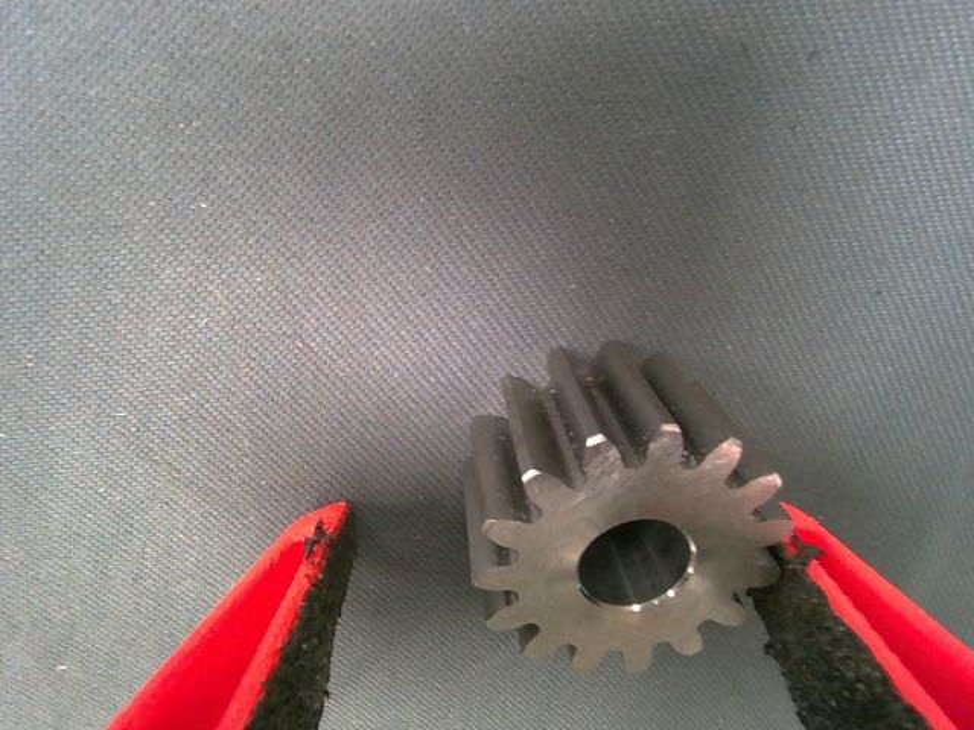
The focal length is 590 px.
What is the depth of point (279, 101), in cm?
7.2
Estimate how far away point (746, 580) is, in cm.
7.4
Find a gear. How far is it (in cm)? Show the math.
Position in the image: (614, 543)
Edges: (480, 417), (714, 621)
Apparent size = √((714 − 480)² + (621 − 417)²) = 310 px
Actual size ≈ 4.4 cm
Distance = focal length × actual size ÷ apparent size = 590 × 4.4 ÷ 310 = 8.4 cm
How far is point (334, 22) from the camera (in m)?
0.069
